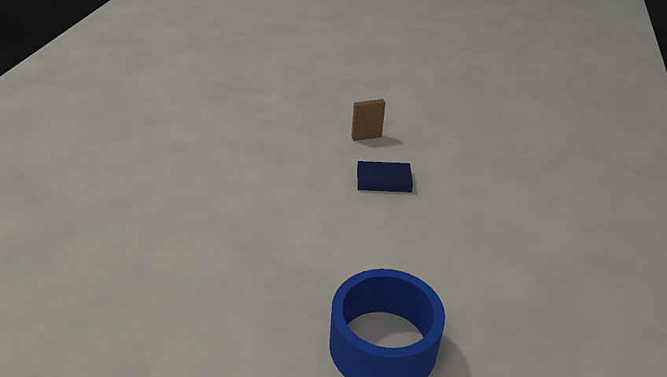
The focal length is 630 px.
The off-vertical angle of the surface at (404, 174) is 90 deg.
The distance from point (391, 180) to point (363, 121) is 10.2 cm.
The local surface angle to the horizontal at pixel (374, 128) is 90 deg.
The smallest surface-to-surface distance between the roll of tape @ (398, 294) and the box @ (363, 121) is 26.7 cm.
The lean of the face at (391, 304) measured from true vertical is 0 deg.
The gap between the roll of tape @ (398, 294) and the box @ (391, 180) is 16.8 cm.
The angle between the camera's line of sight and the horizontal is 39 deg.
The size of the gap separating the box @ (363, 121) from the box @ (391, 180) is 5.8 cm.
